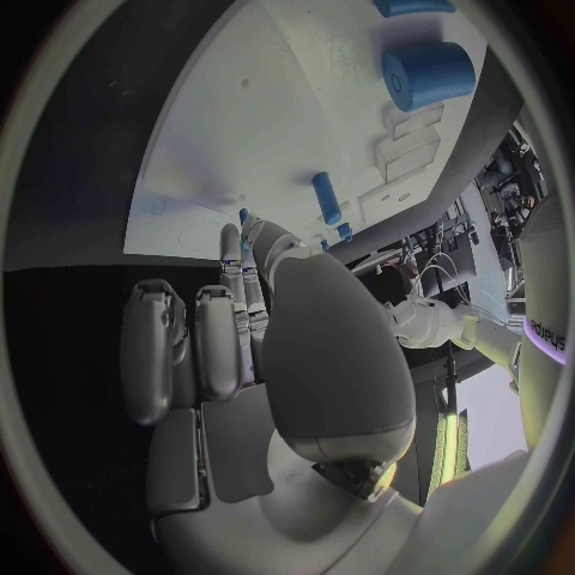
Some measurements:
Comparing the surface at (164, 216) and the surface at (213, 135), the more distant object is the surface at (164, 216).
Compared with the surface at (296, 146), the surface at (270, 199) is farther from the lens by 0.053 m.
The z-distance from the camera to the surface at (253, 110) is 0.075 m.
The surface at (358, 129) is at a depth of 0.102 m.
